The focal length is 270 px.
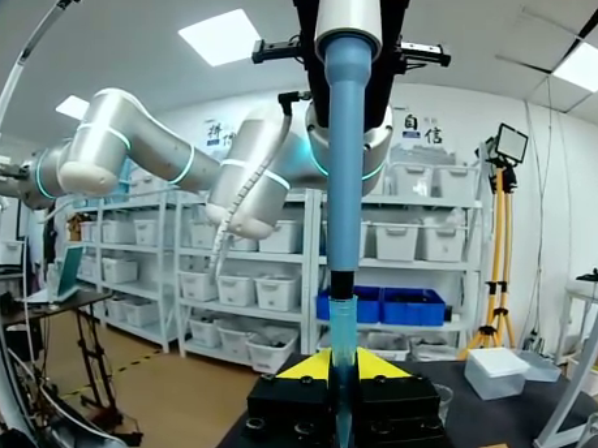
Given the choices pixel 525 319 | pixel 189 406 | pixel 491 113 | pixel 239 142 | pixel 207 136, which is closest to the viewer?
pixel 239 142

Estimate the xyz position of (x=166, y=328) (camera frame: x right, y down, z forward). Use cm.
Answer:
(-127.4, 91.9, 221.4)

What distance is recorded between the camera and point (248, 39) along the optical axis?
71.98 inches

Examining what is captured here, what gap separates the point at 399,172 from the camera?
5.726 feet

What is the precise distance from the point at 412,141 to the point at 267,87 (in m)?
1.568

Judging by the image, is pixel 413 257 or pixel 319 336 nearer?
pixel 413 257

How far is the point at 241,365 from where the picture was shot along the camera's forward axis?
6.663 feet

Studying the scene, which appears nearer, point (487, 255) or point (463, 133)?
point (487, 255)

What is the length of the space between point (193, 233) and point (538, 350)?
3.332m

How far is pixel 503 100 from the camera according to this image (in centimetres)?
198.1

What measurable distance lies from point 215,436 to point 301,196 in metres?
1.609

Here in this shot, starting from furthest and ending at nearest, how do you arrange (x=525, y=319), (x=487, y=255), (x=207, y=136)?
1. (x=207, y=136)
2. (x=525, y=319)
3. (x=487, y=255)

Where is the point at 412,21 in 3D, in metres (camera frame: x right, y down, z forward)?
(0.714, -1.486, 1.451)

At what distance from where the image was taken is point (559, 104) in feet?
5.513

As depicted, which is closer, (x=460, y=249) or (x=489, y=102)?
(x=460, y=249)

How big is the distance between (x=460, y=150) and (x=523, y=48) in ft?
3.753

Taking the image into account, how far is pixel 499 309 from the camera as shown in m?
1.489

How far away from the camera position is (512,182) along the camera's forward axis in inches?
57.94

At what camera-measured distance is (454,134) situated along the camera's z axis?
2114mm

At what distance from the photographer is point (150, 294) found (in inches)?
88.18

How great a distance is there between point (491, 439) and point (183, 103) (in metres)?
3.669

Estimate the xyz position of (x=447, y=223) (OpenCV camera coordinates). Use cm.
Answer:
(88.6, -1.8, 148.4)

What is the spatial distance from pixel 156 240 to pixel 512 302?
10.816ft
